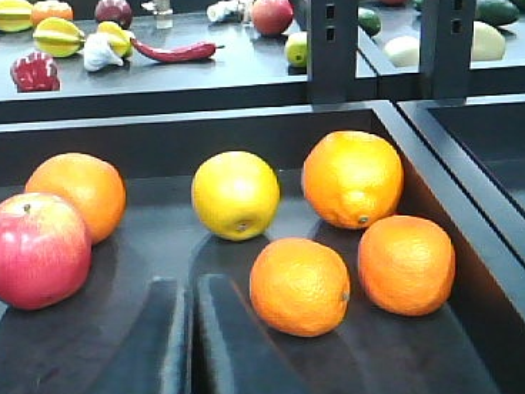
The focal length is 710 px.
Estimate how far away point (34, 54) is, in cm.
108.4
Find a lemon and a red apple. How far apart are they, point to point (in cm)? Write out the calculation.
Lemon: pixel (234, 186), depth ~ 64.3 cm
Red apple: pixel (34, 236), depth ~ 56.3 cm
Gap across the image ~ 16.7 cm
Depth gap = 64.3 - 56.3 = 8.0 cm
Distance = sqrt(gap across the image**2 + depth gap**2) = sqrt(16.7**2 + 8.0**2) = 18.5 cm
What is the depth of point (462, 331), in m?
0.53
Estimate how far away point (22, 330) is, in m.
0.57
